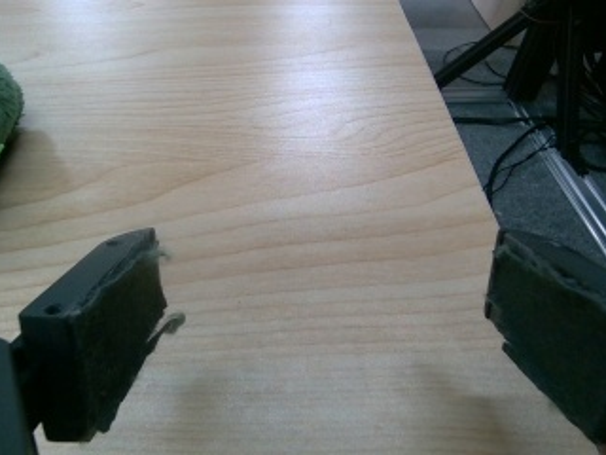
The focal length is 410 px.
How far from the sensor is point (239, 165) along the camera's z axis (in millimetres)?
169

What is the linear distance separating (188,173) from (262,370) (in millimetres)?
87

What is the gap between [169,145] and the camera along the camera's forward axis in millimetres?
177

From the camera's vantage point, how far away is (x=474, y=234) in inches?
5.84

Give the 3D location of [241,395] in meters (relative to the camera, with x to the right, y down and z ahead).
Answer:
(-0.017, 0.046, 0.112)

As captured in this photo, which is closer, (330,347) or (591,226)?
(330,347)

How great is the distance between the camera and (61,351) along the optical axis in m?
0.062

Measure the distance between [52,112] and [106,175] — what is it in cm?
5.8

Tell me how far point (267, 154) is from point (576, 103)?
1.237 metres

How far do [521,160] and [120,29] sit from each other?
1.253 m

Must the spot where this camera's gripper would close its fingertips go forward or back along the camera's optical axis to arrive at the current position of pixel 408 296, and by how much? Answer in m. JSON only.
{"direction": "forward", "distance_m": 0.019}

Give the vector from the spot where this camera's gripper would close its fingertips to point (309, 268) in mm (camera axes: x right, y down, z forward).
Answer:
(-3, 7, 26)

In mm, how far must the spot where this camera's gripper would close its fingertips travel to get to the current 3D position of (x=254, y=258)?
36

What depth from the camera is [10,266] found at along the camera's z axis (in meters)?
0.137

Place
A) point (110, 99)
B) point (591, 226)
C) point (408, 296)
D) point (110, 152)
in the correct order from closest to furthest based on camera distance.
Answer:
1. point (408, 296)
2. point (110, 152)
3. point (110, 99)
4. point (591, 226)

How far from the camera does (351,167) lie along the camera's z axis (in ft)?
0.556

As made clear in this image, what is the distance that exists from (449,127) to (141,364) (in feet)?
0.525

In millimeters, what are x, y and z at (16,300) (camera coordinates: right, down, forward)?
(-92, 23, 129)

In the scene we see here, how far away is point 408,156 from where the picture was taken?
0.571 ft

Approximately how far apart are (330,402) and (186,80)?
0.171 meters

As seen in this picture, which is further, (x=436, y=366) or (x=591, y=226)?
(x=591, y=226)

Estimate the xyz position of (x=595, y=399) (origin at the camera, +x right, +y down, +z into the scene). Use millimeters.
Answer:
(46, 27, 66)

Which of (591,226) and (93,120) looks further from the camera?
(591,226)

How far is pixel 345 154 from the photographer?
0.174m

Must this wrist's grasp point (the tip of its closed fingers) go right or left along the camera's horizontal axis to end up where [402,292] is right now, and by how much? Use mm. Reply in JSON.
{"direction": "right", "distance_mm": 26}

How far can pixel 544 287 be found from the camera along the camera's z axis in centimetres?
7.5

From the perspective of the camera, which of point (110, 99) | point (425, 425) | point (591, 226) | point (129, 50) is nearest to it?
point (425, 425)
